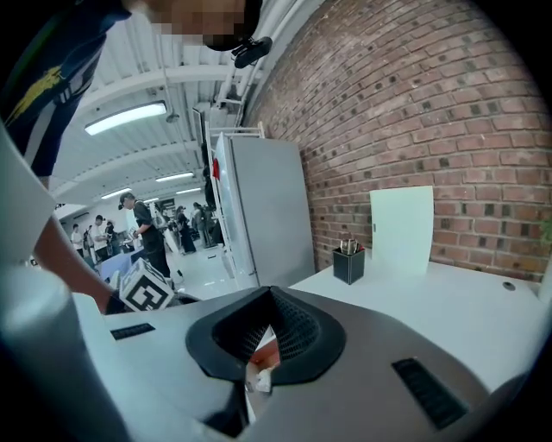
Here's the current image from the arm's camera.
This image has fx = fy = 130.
Question: What is the distance between the camera and the spot at (165,137) in centimeters? No need to be exact.
Answer: 189 cm.

Question: What is the distance between the camera and the spot at (295,277) in centimeters? No need to be exact.
Answer: 94 cm.

Question: What is the distance between the camera and the spot at (272,222) in centimeters? No need to be exact.
Answer: 82 cm.

Question: What is the distance between the camera and the spot at (195,265) in centimeters? No need to be exact.
Answer: 274 cm.

